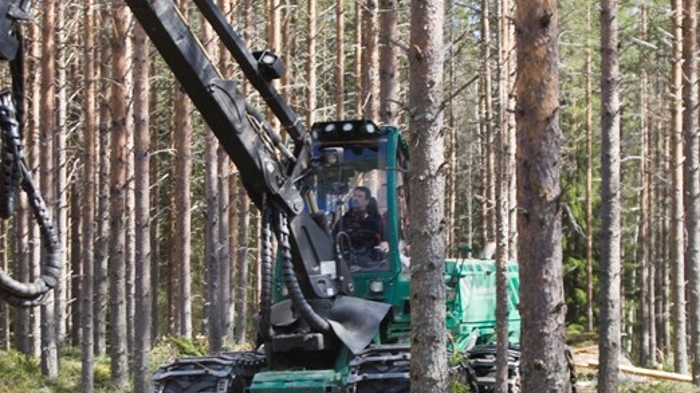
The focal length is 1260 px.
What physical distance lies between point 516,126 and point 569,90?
34.8 meters

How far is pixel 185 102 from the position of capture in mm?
19709

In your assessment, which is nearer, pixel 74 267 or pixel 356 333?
pixel 356 333

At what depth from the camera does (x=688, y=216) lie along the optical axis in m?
22.6

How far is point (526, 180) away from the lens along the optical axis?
7291mm

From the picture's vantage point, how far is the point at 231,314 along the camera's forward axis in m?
32.6

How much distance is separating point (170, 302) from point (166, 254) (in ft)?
34.3

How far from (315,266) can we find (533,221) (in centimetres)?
638

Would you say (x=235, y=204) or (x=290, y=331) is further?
(x=235, y=204)

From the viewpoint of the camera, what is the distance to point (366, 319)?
536 inches

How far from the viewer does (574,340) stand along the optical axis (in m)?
36.5

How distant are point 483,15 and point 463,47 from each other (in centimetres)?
1939

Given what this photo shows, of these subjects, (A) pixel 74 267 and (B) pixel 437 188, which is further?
(A) pixel 74 267

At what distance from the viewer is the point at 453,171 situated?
116 ft

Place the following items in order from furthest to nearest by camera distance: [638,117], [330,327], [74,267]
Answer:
[638,117] → [74,267] → [330,327]

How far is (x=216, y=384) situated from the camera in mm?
13441

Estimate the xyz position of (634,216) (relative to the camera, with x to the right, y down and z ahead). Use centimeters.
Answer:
(1147, 79, 5214)

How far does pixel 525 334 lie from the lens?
7.32 meters

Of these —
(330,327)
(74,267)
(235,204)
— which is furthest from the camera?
(74,267)

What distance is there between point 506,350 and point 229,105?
3.43m

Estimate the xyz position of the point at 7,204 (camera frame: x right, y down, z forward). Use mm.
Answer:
(-2380, 58, 8626)

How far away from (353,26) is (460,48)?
484cm

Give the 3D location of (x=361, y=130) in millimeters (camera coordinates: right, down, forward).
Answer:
(123, -727, 13975)
